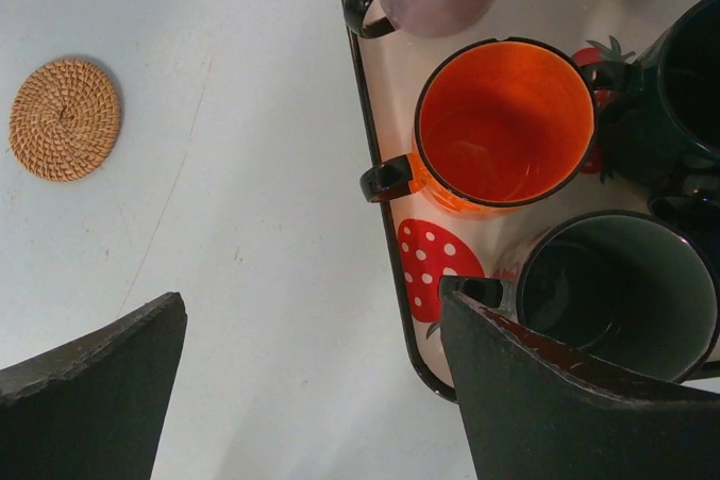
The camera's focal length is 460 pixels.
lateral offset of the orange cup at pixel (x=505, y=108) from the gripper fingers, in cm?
Right by 12.3cm.

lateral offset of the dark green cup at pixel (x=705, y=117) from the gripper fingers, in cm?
Right by 24.1cm.

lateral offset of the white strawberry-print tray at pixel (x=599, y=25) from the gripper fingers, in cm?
Right by 19.4cm.

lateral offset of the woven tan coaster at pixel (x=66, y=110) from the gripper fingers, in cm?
Left by 19.9cm.

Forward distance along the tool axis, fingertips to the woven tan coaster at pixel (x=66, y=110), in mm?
Approximately 235mm.

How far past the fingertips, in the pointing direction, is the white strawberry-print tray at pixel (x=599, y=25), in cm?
Approximately 23.0cm.

